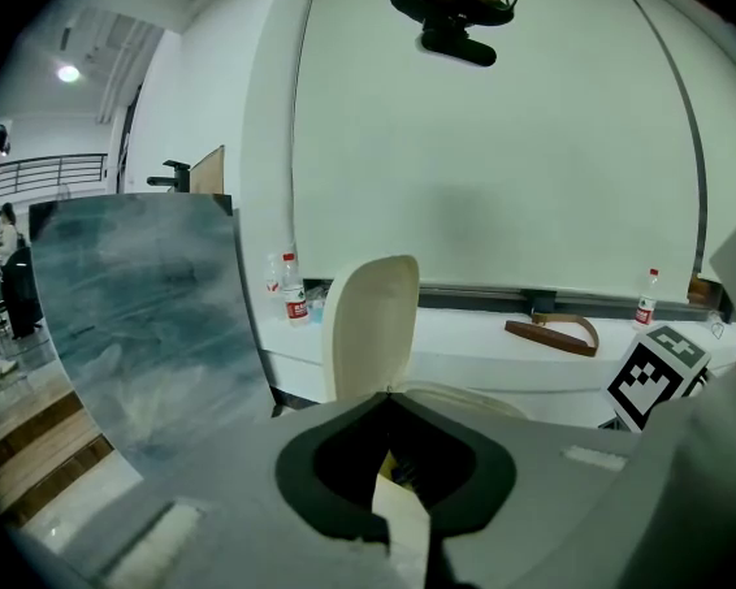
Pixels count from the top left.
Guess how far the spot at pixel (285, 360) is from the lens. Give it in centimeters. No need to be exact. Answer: 64 cm
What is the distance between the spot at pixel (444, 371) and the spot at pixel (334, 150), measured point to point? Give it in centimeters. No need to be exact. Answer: 75 cm
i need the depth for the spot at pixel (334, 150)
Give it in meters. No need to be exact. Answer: 0.58 m
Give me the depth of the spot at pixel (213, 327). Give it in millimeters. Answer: 468 mm
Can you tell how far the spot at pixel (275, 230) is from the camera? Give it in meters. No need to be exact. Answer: 0.65 m
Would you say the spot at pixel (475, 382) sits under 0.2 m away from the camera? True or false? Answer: False
